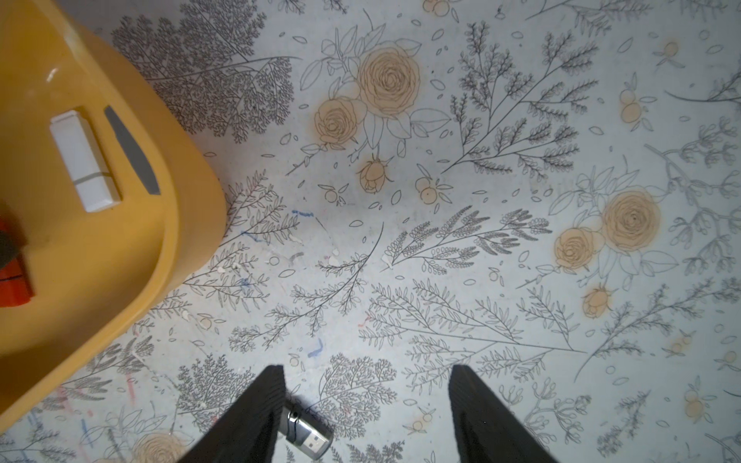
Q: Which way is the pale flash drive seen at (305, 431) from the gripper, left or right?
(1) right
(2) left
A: (2) left
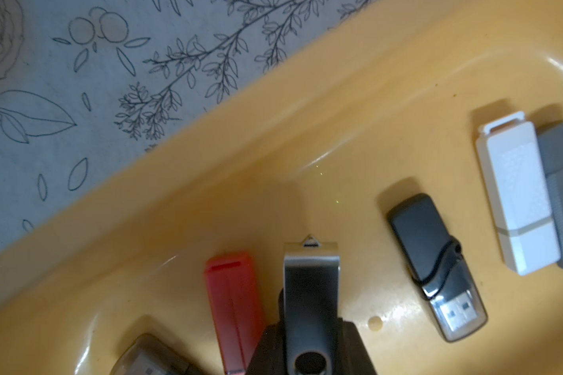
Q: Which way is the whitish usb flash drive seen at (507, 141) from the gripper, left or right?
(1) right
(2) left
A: (1) right
